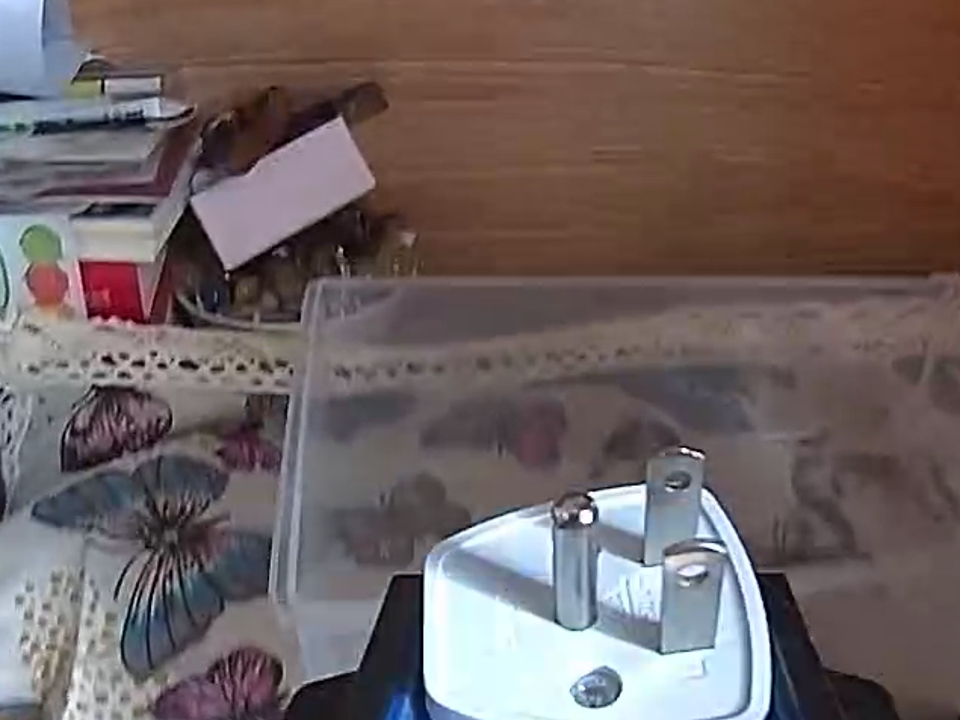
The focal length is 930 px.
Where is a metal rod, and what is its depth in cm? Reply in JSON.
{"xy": [572, 521], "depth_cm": 10.3}
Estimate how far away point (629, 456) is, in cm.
35.9
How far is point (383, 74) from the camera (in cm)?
41.1
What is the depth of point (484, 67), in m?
0.42
